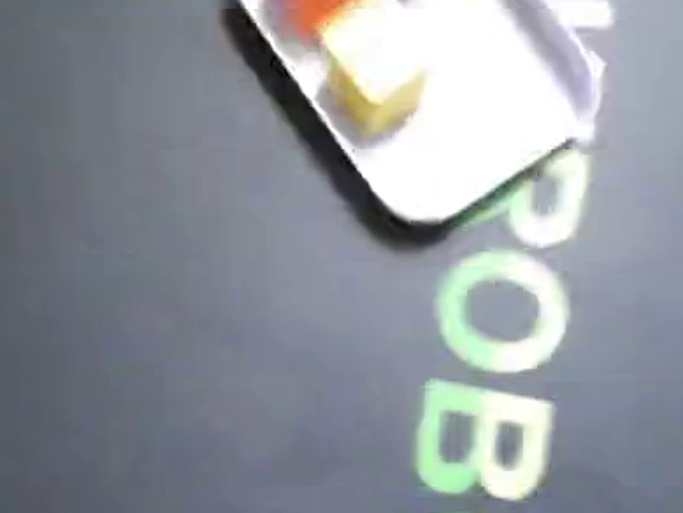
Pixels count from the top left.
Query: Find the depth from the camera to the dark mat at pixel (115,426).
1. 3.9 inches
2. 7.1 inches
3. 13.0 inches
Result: 2
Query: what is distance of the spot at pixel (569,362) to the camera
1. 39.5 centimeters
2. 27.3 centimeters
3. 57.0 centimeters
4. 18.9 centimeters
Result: 4
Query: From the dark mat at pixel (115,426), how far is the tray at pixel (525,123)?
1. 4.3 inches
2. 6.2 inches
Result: 2
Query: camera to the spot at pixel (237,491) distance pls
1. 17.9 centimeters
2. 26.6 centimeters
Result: 1
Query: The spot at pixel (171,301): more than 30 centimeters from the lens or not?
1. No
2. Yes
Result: 1
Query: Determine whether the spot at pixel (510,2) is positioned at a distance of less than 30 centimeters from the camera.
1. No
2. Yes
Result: 2
